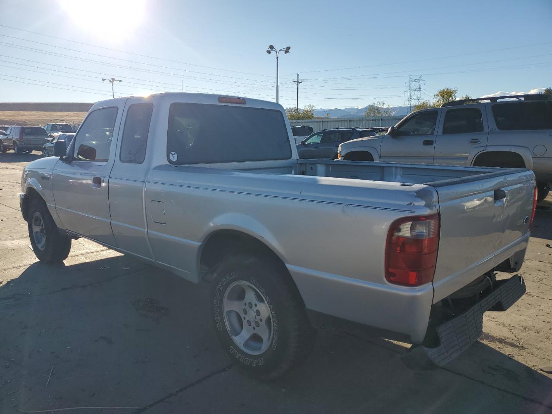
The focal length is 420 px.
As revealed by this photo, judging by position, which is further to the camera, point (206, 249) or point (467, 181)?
point (206, 249)

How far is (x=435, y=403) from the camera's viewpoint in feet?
8.65

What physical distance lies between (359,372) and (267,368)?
28.4 inches

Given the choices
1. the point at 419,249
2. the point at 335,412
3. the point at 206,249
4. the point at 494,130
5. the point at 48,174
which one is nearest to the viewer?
the point at 419,249

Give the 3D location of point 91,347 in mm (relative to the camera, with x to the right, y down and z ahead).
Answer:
(-1493, 1134, 3373)

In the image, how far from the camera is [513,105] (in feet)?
25.3

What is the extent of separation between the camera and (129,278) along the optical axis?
16.2ft

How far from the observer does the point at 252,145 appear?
4.25 meters

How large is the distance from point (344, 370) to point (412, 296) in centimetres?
121

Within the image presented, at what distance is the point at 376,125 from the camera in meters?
39.7

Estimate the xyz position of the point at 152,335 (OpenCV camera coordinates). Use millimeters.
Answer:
(-1056, 1101, 3582)

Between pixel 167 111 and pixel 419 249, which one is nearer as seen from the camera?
pixel 419 249

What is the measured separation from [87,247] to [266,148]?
3.59 meters

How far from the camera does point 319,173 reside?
14.8ft

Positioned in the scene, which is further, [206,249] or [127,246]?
[127,246]

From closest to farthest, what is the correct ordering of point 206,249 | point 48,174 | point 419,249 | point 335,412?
1. point 419,249
2. point 335,412
3. point 206,249
4. point 48,174

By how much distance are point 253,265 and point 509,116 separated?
6.98 m

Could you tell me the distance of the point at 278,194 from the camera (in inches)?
101

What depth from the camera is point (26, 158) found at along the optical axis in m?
27.0

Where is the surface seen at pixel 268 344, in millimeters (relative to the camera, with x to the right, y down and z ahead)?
(-53, 908, 2760)

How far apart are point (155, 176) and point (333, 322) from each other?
1942mm

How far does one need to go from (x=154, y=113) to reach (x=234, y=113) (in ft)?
2.68

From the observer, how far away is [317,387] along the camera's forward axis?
2.84 metres
